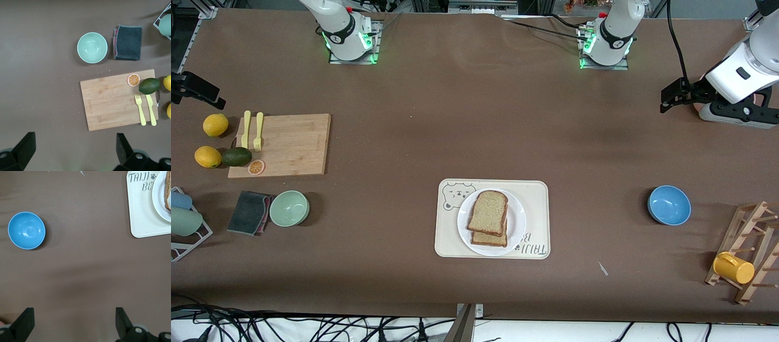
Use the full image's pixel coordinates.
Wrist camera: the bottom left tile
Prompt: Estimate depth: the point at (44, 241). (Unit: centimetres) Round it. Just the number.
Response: 56

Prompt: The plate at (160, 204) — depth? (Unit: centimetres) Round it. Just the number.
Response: 55

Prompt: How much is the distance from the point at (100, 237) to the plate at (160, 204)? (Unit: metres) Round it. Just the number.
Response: 0.27

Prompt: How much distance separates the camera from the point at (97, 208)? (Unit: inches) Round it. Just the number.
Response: 22

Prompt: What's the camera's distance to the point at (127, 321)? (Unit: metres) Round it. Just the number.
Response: 0.12

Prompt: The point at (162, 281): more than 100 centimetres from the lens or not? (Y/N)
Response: N

